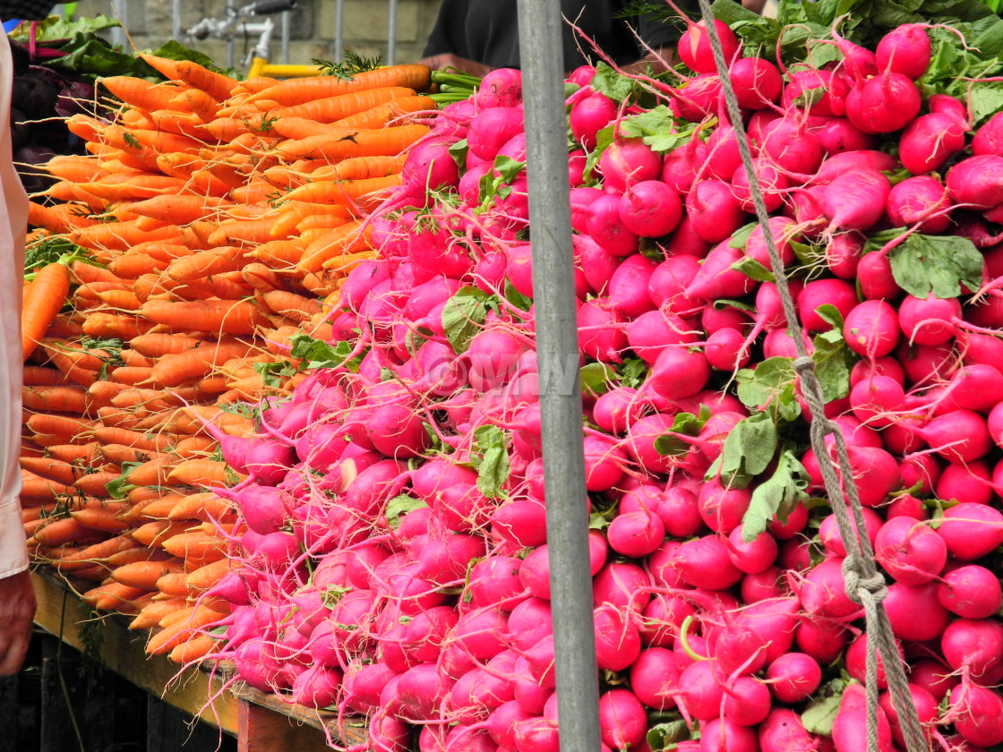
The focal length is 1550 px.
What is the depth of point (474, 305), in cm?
127.5
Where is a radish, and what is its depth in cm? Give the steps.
Pixel: (884, 103)
Edges: (846, 114), (919, 93)
Apparent size = √((919 - 846)² + (114 - 93)²) = 76 px
True size ≈ 5.2 cm
Depth = focal length · true size / apparent size = 1550 · 5.2 / 76 = 106.1 cm
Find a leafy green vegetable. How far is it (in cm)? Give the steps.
Pixel: (936, 265)
Edges: (888, 260), (981, 267)
Apparent size = √((981 - 888)² + (267 - 260)²) = 93 px
True size ≈ 6.2 cm
Depth = focal length · true size / apparent size = 1550 · 6.2 / 93 = 103.3 cm
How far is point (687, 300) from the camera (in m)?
1.142
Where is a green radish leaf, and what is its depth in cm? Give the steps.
Pixel: (775, 495)
Edges: (743, 540), (800, 462)
Apparent size = √((800 - 743)² + (540 - 462)²) = 97 px
True size ≈ 6.5 cm
Depth = focal length · true size / apparent size = 1550 · 6.5 / 97 = 103.9 cm
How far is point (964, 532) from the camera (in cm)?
100.5
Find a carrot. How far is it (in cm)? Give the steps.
Pixel: (345, 85)
Edges: (247, 99), (429, 73)
Apparent size = √((429 - 247)² + (99 - 73)²) = 184 px
True size ≈ 20.2 cm
Depth = focal length · true size / apparent size = 1550 · 20.2 / 184 = 170.2 cm
